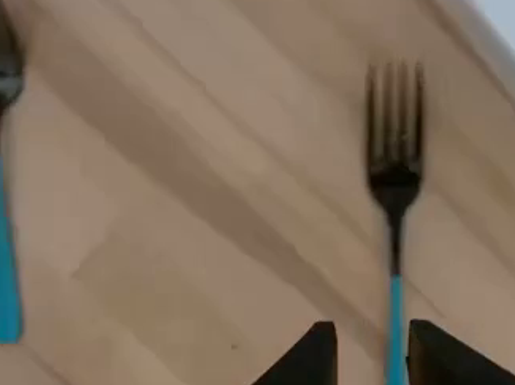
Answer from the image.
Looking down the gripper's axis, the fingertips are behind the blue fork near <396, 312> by 12.0 cm.
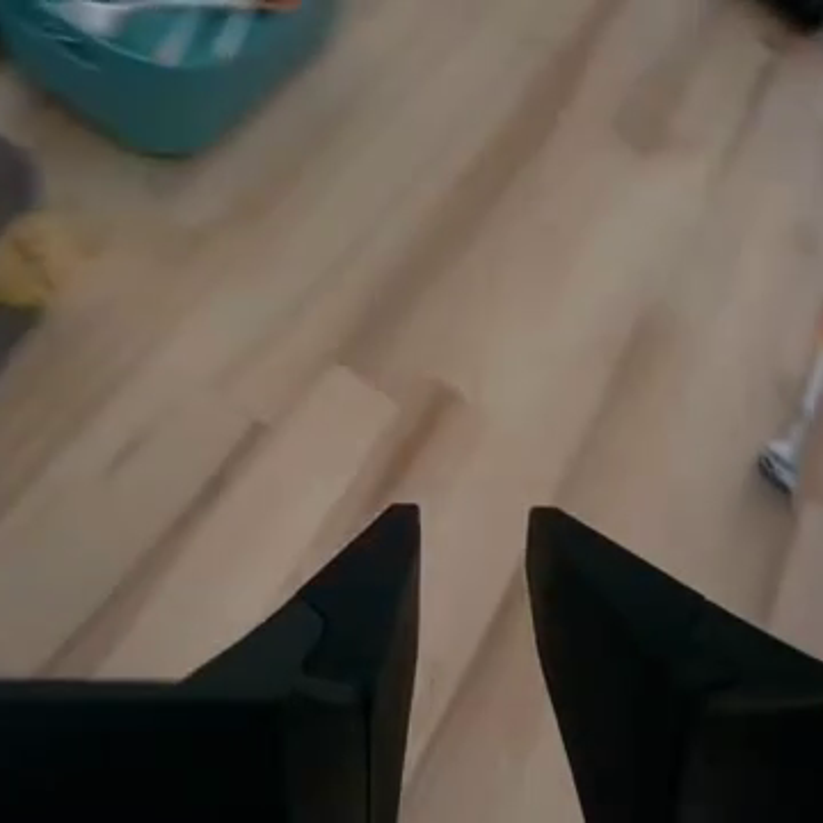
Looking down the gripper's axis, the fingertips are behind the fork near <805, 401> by 35.0 cm.
